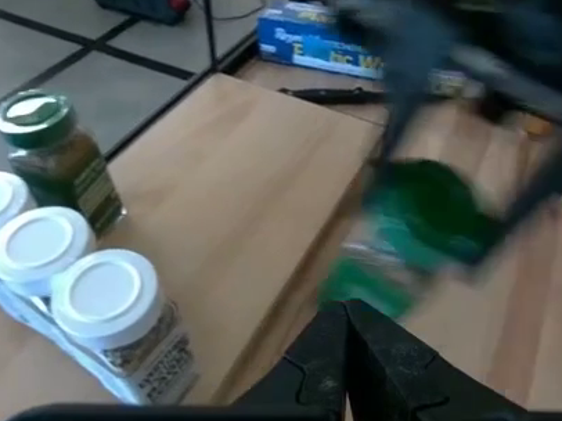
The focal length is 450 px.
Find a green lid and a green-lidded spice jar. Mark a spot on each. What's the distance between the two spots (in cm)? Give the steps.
Green lid: at (35, 117), depth ≈ 26.5 cm
Green-lidded spice jar: at (56, 158), depth ≈ 27.6 cm
Gap in the image plane ≈ 2.4 cm
Depth gap = 27.6 − 26.5 = 1.1 cm
Straight-line distance = √(gap in the image plane² + depth gap²) = √(2.4² + 1.1²) = 2.6 cm
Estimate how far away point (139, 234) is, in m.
0.347
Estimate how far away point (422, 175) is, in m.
0.176
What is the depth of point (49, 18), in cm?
227.9
